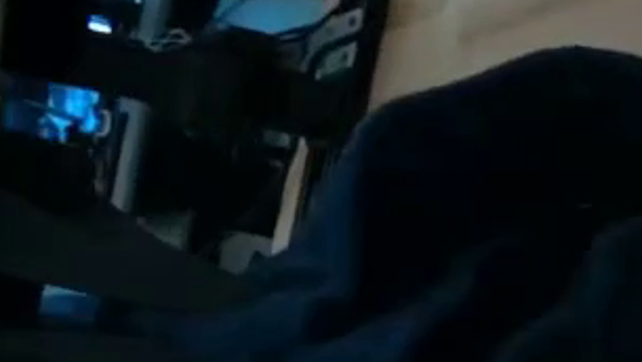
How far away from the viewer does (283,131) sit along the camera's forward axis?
1.930ft

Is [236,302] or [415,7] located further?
[415,7]

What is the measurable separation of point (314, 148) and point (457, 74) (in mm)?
199

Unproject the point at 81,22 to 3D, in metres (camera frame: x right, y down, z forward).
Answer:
(-0.068, -0.044, 0.199)

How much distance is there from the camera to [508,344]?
11.2 centimetres

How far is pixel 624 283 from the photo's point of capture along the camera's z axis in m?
0.115

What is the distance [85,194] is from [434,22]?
0.376 metres

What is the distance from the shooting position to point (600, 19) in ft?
1.102

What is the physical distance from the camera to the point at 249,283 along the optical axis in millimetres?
137

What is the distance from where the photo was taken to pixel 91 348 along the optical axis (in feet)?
0.450

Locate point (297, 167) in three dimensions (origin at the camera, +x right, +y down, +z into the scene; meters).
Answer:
(-0.022, -0.011, 0.648)

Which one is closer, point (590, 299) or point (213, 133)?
point (590, 299)

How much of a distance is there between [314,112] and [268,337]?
0.470 meters

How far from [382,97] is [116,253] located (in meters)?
0.439

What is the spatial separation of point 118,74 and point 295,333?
43.3 centimetres

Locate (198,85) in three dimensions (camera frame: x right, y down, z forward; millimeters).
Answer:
(-93, -71, 528)

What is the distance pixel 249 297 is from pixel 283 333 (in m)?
0.016

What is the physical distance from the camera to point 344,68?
596 mm

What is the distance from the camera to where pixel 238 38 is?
564 millimetres

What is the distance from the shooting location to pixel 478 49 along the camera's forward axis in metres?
0.437
